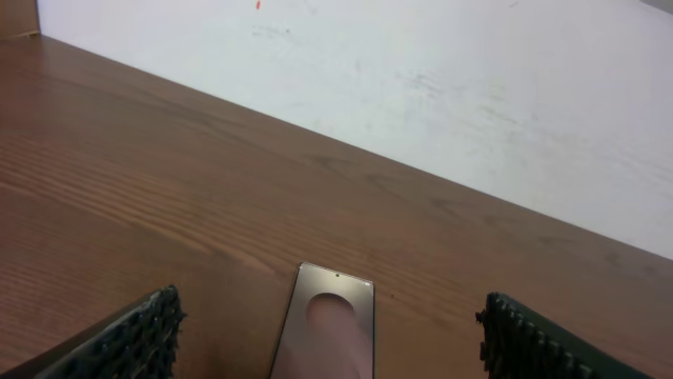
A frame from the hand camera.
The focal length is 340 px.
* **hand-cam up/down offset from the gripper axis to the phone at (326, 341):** 6.2 inches down
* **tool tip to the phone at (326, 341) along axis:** 4.8 inches
